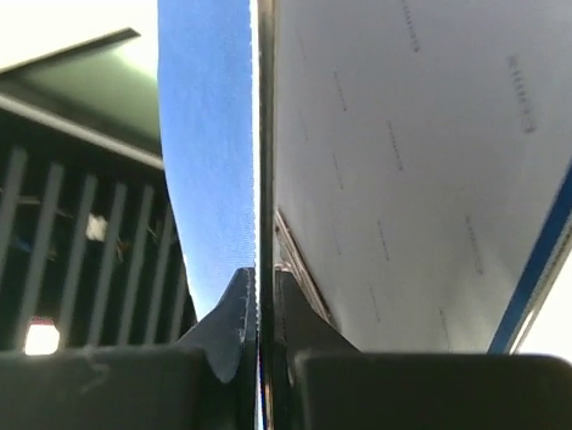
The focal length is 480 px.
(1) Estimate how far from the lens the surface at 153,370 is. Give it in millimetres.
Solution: 40 millimetres
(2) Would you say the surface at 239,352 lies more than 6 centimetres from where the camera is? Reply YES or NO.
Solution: YES
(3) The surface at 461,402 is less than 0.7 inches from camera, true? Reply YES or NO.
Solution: NO
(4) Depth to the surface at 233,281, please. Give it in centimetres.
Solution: 12.8 centimetres
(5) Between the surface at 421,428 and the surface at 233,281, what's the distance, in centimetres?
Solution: 9.9 centimetres
